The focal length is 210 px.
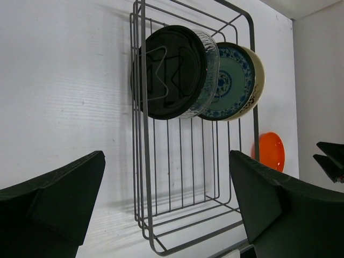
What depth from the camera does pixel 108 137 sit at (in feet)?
1.18

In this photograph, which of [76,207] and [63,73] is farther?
[63,73]

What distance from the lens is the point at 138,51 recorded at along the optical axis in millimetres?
367

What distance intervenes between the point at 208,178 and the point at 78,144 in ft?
0.97

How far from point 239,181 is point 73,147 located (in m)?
0.28

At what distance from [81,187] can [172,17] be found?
0.43 m

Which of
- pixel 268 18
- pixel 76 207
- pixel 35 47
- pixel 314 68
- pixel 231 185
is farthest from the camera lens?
pixel 314 68

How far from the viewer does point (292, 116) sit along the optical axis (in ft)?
2.42

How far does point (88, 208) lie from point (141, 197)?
272 mm

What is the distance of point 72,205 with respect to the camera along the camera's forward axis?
0.344 ft

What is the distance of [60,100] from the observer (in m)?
0.32

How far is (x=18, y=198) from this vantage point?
70 mm

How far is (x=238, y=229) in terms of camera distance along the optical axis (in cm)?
55.2

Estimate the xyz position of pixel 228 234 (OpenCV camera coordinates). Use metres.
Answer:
(0.140, 0.261, 0.528)

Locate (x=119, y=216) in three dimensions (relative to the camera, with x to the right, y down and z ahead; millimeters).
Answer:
(-95, 148, 366)

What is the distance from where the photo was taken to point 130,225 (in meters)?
0.38

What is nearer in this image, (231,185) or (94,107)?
(94,107)
